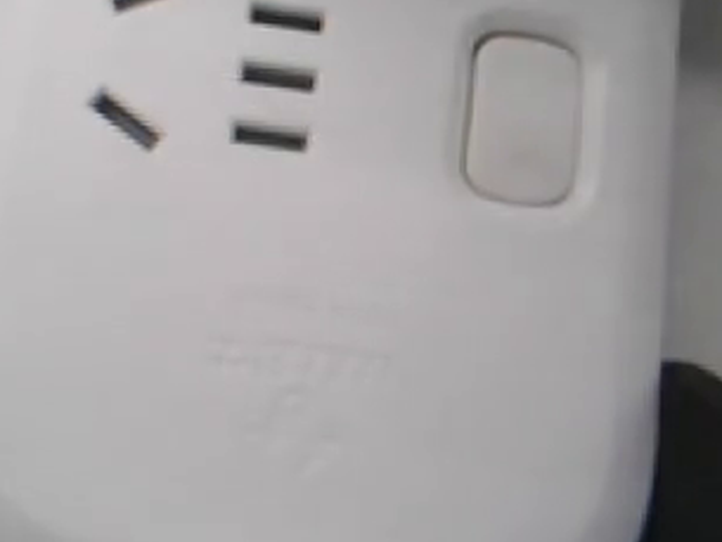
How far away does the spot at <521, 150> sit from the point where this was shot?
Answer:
about 113 mm
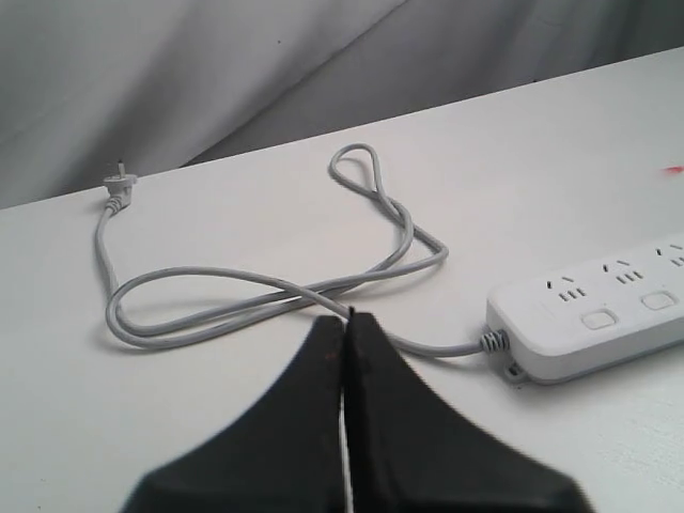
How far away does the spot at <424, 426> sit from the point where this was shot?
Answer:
about 70 mm
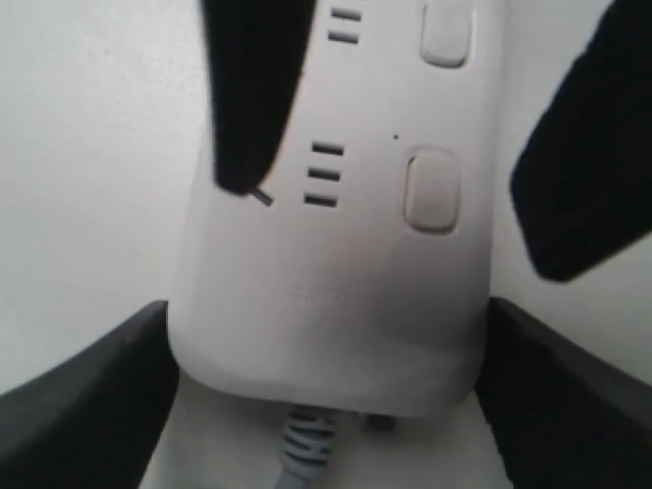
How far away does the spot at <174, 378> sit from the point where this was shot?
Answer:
about 123 mm
